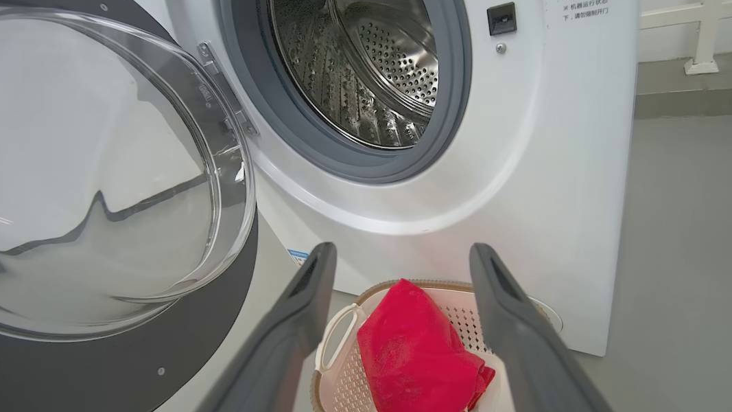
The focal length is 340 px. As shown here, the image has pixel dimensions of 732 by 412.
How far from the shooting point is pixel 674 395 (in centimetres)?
38.0

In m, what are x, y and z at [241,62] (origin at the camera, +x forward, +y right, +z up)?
(0.454, -0.167, 0.193)

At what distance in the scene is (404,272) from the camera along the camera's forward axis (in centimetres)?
53.6

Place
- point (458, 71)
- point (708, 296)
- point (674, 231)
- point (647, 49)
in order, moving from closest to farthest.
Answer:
point (458, 71)
point (708, 296)
point (674, 231)
point (647, 49)

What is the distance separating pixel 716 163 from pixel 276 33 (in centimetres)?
89.5

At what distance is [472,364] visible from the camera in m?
0.387

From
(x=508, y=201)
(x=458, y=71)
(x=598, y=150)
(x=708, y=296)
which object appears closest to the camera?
(x=598, y=150)

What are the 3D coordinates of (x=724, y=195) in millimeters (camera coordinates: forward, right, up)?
(568, 684, 19)

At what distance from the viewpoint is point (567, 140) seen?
277 millimetres

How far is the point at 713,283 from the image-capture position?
0.461m

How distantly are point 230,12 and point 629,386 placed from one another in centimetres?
69.6

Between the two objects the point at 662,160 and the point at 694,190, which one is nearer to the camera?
the point at 694,190

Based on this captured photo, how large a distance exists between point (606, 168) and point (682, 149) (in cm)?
67.5

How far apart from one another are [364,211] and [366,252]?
0.252ft

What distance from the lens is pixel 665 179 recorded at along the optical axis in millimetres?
651

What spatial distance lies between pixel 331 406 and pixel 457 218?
0.950 ft

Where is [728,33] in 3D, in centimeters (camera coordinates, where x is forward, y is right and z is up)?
(78.4, 99.1, 47.2)

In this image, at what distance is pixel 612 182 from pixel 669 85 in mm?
803

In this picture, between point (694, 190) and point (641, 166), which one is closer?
point (694, 190)

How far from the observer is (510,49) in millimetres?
273

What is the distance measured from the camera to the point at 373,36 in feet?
2.146

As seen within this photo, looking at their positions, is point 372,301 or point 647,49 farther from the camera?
point 647,49

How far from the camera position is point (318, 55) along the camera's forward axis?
63.5 centimetres
